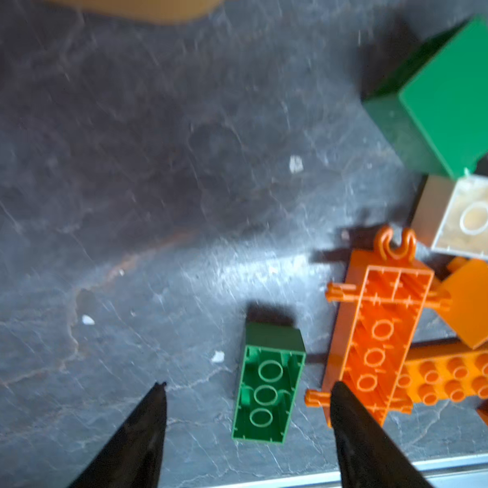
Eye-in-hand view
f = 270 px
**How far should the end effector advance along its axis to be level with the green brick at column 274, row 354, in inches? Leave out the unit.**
1.7

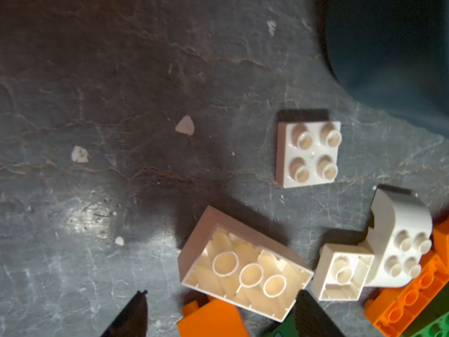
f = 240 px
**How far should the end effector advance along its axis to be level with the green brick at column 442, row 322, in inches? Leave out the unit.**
1.9

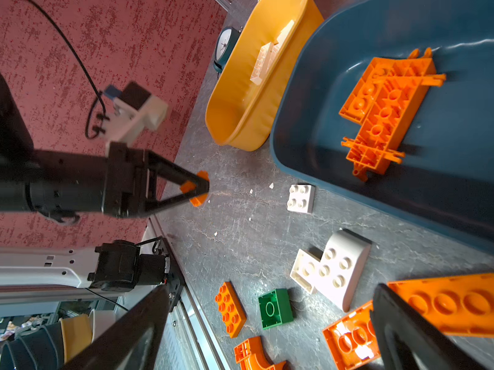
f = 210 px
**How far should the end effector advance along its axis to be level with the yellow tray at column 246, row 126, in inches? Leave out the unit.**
9.8

